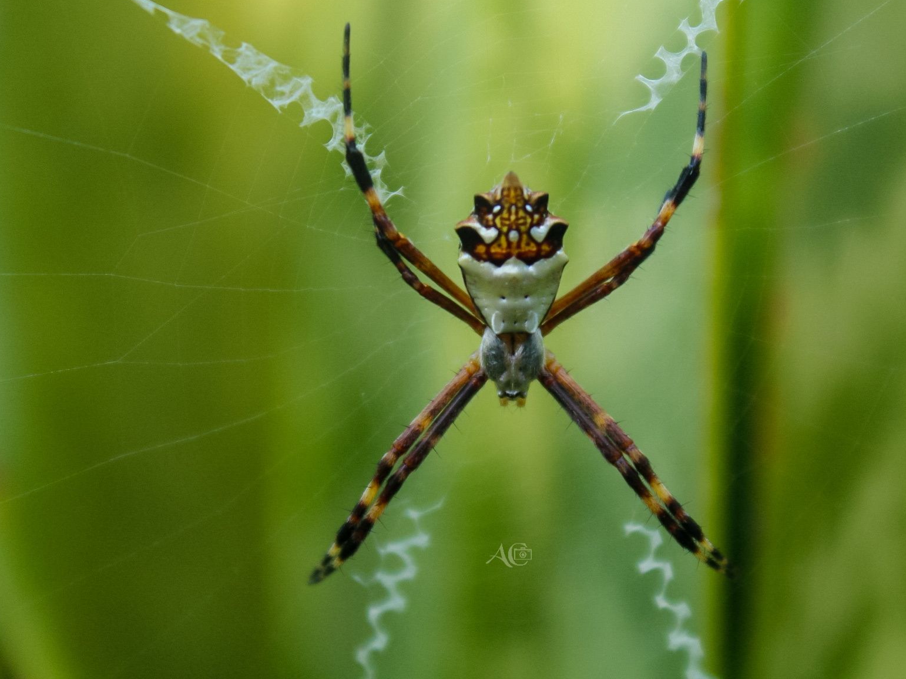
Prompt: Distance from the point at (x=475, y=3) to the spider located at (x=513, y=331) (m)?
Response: 0.022 m

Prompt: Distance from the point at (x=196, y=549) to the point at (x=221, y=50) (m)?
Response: 0.032 m

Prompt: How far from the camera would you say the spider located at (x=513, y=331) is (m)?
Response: 0.058 m

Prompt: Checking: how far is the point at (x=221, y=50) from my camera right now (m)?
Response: 0.052 m

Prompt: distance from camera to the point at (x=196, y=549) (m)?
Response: 0.054 m

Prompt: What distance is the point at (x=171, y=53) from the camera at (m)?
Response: 0.051 m

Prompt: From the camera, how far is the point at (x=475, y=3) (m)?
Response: 0.052 m

